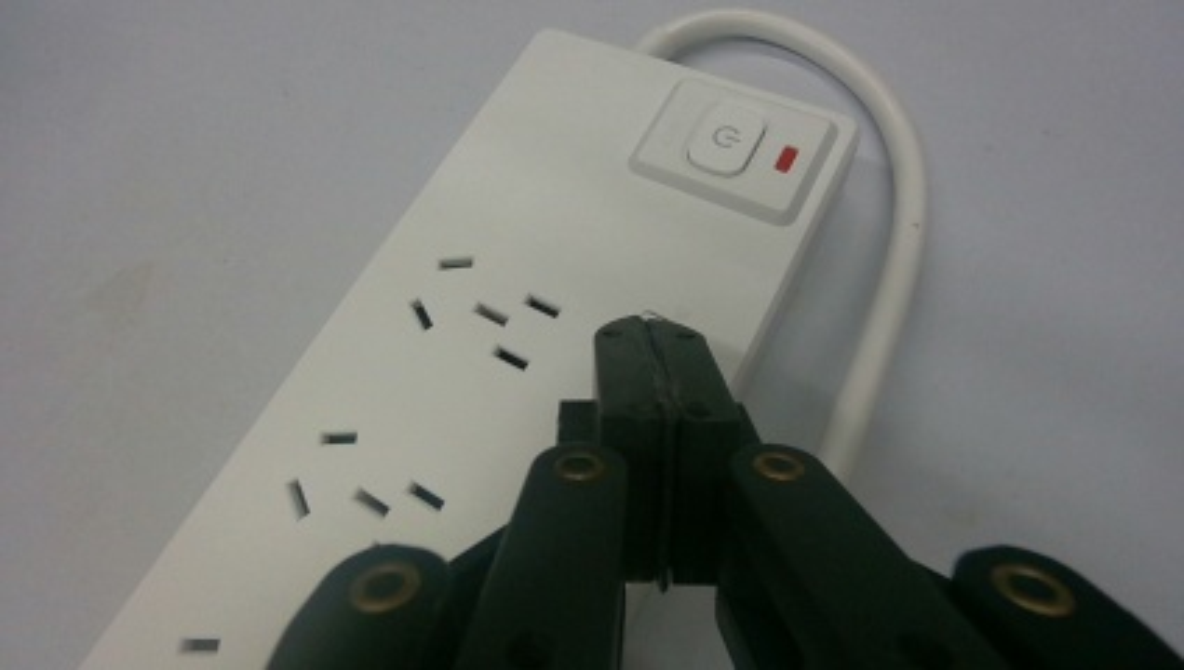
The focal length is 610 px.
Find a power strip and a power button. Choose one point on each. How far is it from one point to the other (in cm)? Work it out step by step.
Power strip: at (624, 199), depth ≈ 13.4 cm
Power button: at (730, 132), depth ≈ 13.3 cm
Difference across the image ≈ 2.7 cm
Depth difference = 13.4 − 13.3 = 0.1 cm
Straight-line distance = √(difference across the image² + depth difference²) = √(2.7² + 0.1²) = 2.7 cm
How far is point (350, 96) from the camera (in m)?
0.196
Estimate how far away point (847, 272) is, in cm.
14.6
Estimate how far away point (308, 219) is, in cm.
17.9
